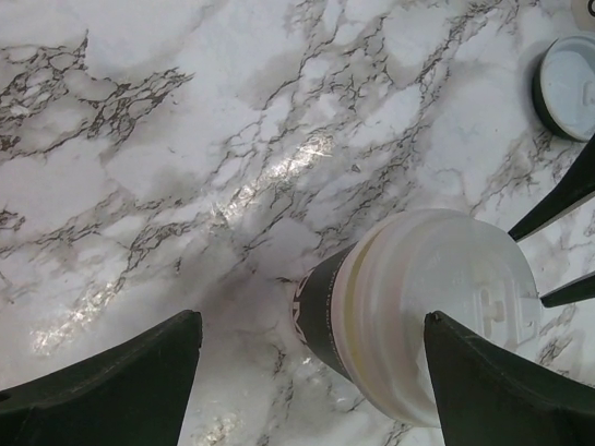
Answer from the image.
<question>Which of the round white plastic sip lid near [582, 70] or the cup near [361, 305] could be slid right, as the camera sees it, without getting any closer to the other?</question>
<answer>the round white plastic sip lid</answer>
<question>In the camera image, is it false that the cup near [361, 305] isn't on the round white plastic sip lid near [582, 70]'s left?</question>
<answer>yes</answer>
